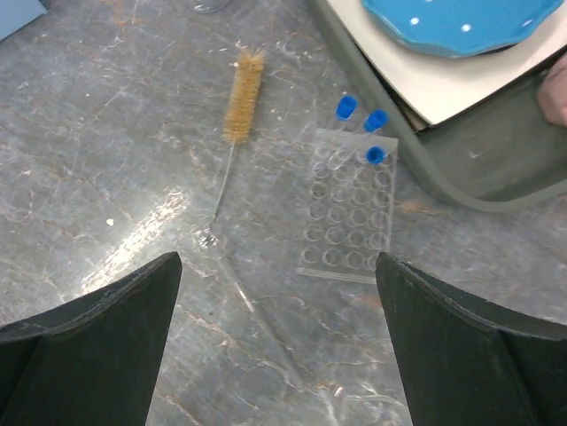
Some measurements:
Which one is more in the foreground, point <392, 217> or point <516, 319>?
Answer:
point <516, 319>
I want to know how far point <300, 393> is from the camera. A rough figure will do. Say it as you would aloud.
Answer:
thirty-one centimetres
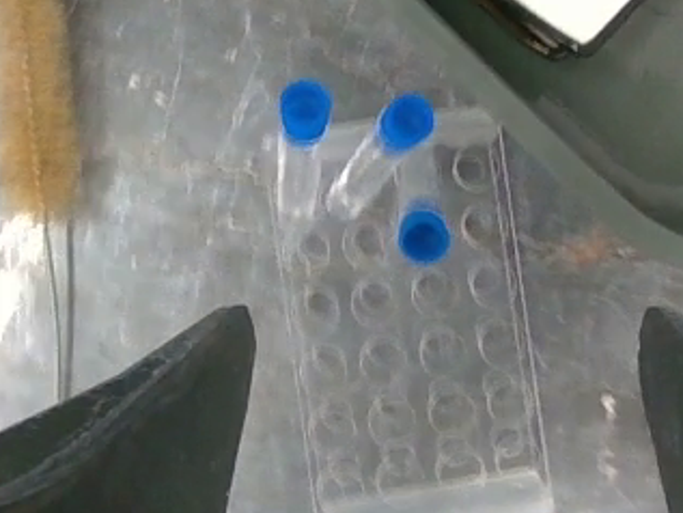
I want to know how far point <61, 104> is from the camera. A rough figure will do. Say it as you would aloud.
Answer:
twenty-eight centimetres
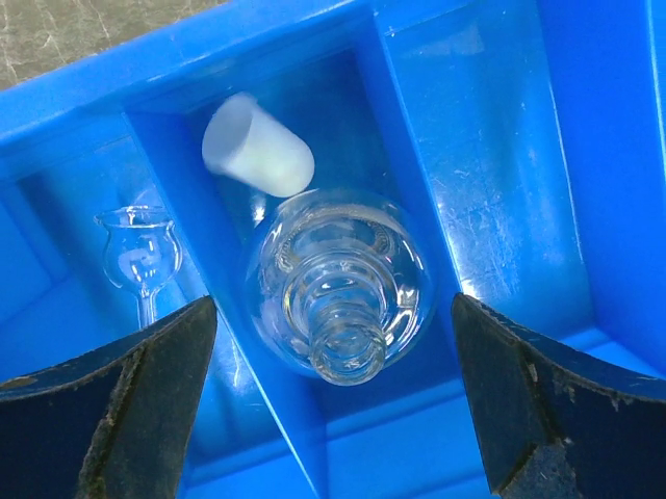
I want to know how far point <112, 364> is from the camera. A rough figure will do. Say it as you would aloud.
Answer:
eight centimetres
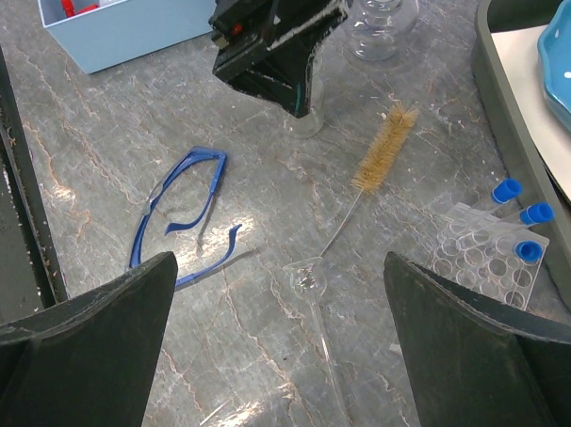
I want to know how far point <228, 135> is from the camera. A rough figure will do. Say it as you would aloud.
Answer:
thirty-eight centimetres
